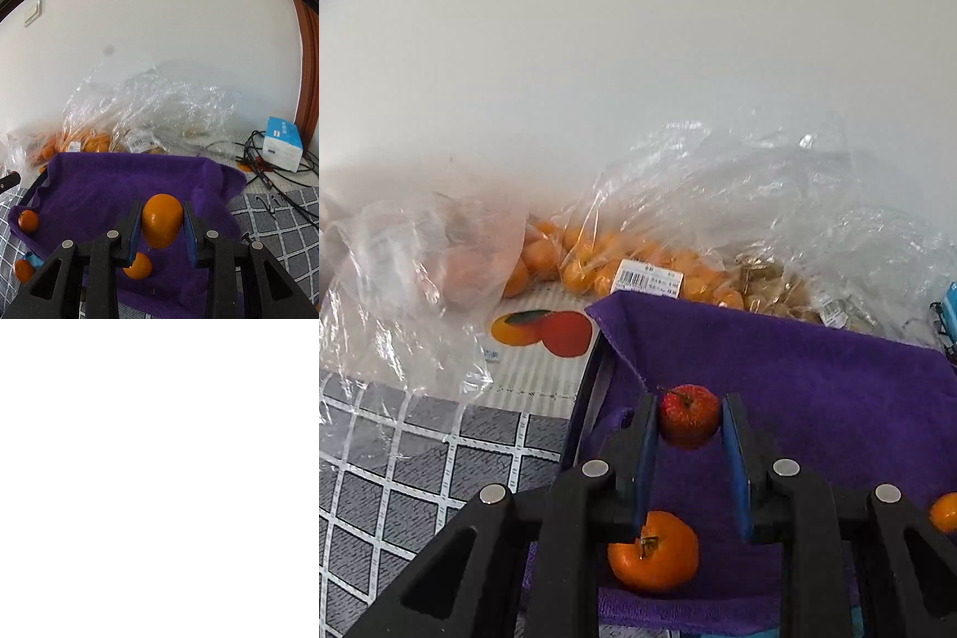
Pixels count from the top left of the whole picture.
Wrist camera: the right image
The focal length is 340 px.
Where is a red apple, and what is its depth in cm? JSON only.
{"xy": [689, 416], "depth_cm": 11.2}
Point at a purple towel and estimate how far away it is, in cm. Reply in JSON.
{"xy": [832, 375], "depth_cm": 27.0}
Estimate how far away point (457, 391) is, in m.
0.177
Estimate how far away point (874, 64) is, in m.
0.259
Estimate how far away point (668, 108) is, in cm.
28.9
